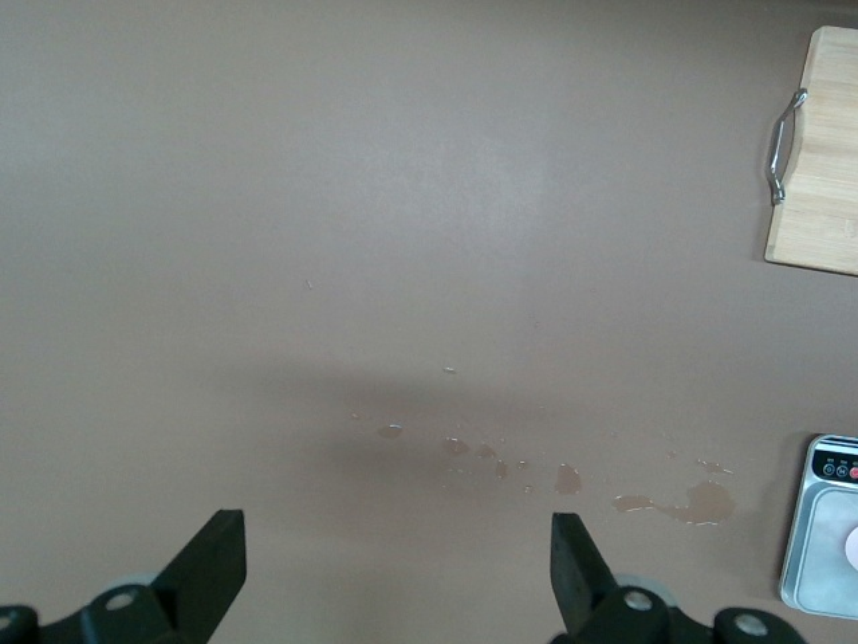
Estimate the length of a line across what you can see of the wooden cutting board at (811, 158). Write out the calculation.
True span ~ 23.5 cm
Edge pixels: (811, 39), (811, 267)
Span in the image = 267 - 39 = 228 px
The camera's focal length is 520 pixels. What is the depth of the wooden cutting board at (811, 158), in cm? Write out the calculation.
Depth = focal length * true span / span in the image = 520 * 23.5 / 228 = 53.6 cm
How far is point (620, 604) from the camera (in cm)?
10.4
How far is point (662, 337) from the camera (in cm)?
57.0
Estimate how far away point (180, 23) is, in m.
0.540
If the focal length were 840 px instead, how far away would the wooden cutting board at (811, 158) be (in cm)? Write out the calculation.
Depth = focal length * true span / span in the image = 840 * 23.5 / 228 = 86.6 cm
